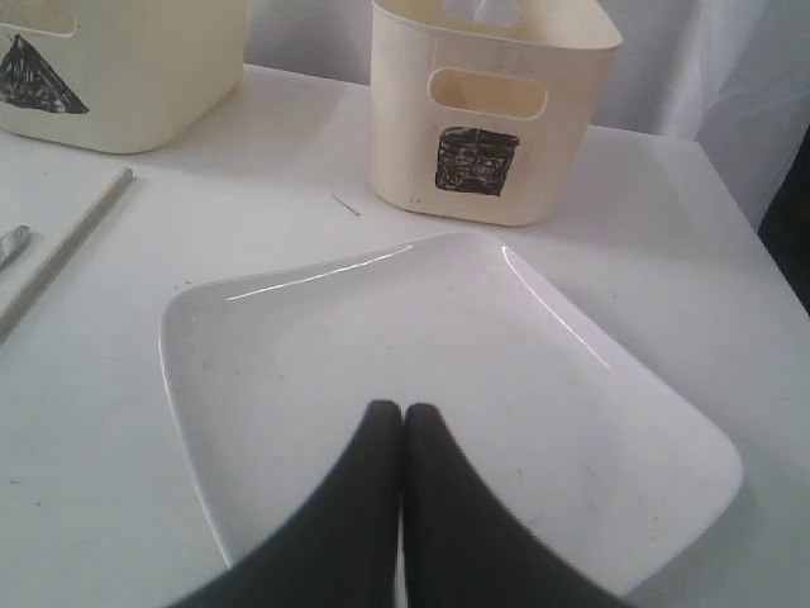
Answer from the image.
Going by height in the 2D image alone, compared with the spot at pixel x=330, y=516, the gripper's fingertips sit higher.
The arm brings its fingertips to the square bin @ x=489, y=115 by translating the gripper 5.6 cm to the right, 3.0 cm up and 30.2 cm forward.
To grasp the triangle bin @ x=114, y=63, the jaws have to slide left.
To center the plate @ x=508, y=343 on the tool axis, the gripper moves 6.4 cm to the right and 9.7 cm down.
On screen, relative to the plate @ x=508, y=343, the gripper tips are lower.
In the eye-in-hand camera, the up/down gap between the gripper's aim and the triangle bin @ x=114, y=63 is 5.8 cm up.
